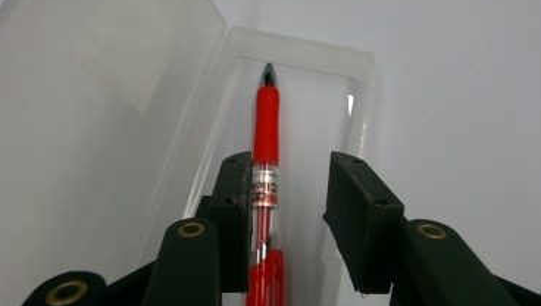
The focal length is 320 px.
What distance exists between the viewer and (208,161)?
0.152m

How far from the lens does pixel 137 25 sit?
0.116 m

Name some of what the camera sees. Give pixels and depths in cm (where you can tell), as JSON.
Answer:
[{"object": "red pen", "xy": [266, 164], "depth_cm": 13.9}, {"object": "open clear plastic case", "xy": [297, 69]}]

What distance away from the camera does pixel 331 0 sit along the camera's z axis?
0.190 meters

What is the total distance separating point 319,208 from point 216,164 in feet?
0.171

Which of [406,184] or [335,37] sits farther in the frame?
[335,37]

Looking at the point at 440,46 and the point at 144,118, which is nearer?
the point at 144,118

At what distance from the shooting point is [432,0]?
189 millimetres

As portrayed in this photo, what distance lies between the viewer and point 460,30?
18.0 cm

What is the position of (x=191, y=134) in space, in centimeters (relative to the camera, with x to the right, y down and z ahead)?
(-3.9, -0.9, 15.8)

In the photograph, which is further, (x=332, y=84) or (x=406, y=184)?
(x=332, y=84)

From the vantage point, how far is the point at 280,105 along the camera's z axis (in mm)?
163

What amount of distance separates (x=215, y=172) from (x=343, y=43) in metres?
0.101

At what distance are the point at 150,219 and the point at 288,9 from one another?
14.0 cm

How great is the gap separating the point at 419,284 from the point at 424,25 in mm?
165

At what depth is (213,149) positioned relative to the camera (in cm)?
15.4

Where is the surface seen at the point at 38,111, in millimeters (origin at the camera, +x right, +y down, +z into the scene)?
(-66, -12, 88)

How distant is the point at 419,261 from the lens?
6.3 cm
